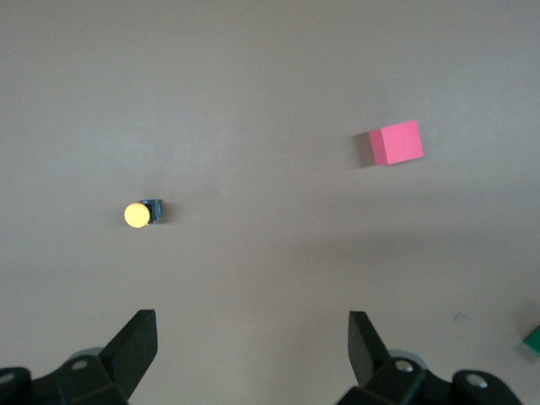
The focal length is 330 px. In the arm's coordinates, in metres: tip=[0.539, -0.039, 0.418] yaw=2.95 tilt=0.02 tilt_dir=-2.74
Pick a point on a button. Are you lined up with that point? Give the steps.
Button: at (140, 215)
Going straight down, the gripper lands at: (263, 222)
Offset right in the image ≈ -0.188 m
Offset up in the image ≈ 0.026 m
Image right, in the arm's axes = (cos(yaw), sin(yaw)) = (cos(2.95), sin(2.95)) = (-0.982, 0.190)
Image up, in the arm's axes = (-sin(yaw), cos(yaw)) = (-0.190, -0.982)
Move = offset right * image right + offset up * image up = -0.188 * (-0.982, 0.190) + 0.026 * (-0.190, -0.982) = (0.180, -0.061) m
Target = tip + move = (0.539, -0.039) + (0.180, -0.061) = (0.719, -0.100) m
Length of the move = sqrt(0.180^2 + (-0.061)^2) = 0.190 m
Lined up (within 0.02 m)? 0.190 >= 0.02, so no
